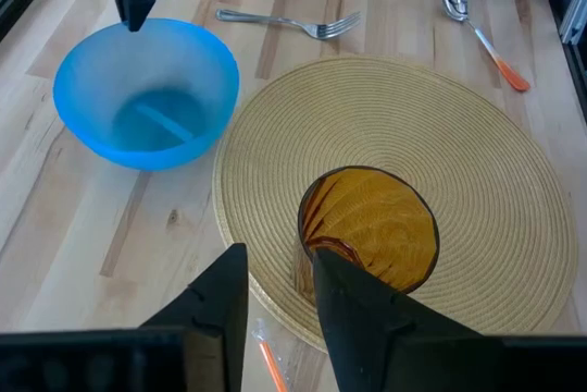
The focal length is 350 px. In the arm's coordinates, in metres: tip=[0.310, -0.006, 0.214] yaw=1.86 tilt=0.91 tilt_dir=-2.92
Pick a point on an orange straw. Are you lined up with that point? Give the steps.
Orange straw: at (265, 348)
Going straight down, the gripper lands at: (244, 362)
Offset right in the picture ≈ 0.019 m
Offset up in the picture ≈ 0.012 m
Picture right, in the arm's axes = (cos(yaw), sin(yaw)) = (cos(1.86), sin(1.86)) = (-0.285, 0.958)
Picture up, in the arm's axes = (-sin(yaw), cos(yaw)) = (-0.958, -0.285)
Move = offset right × picture right + offset up × picture up = 0.019 × (-0.285, 0.958) + 0.012 × (-0.958, -0.285) = (-0.017, 0.015) m
New position = tip + move = (0.310, -0.006) + (-0.017, 0.015) = (0.293, 0.009) m
Length of the move = √((-0.017)² + 0.015²) = 0.023 m
Lined up (within 0.02 m)? 0.023 ≥ 0.02, so no
